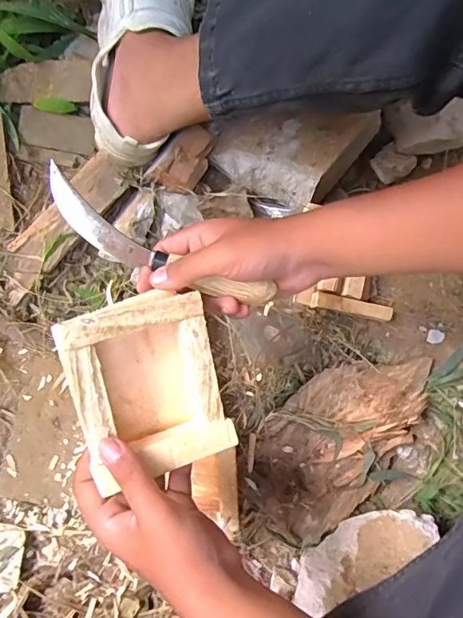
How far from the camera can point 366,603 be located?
35.5 cm

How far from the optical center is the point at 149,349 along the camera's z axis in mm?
373

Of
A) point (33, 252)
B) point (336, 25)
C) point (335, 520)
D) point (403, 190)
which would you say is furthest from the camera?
point (33, 252)

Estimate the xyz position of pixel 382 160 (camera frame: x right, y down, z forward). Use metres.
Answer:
(0.199, -0.196, 0.603)

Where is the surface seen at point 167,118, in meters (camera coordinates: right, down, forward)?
(-0.068, -0.202, 0.486)

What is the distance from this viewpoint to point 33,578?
51.2 centimetres

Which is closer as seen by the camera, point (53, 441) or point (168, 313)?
point (168, 313)

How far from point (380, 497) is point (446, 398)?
0.140 metres

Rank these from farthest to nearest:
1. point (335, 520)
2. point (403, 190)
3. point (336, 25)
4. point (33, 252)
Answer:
point (33, 252) → point (335, 520) → point (336, 25) → point (403, 190)

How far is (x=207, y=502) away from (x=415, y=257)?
31.8 cm

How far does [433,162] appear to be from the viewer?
2.078 ft

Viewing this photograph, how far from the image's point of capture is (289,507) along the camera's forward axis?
510mm

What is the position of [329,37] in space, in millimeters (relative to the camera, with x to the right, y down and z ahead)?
(78, -216, 364)

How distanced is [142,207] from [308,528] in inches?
17.02

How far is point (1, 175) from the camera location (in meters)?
0.621

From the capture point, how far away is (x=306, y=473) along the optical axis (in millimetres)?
525

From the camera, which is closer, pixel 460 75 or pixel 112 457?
pixel 112 457

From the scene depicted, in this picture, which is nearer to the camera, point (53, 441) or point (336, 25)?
point (336, 25)

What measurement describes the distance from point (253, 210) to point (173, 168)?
0.375ft

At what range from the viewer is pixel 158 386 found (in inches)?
14.96

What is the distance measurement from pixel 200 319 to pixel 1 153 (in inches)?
17.53

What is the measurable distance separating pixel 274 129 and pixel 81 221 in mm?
280

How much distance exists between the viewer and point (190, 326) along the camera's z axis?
1.162 feet
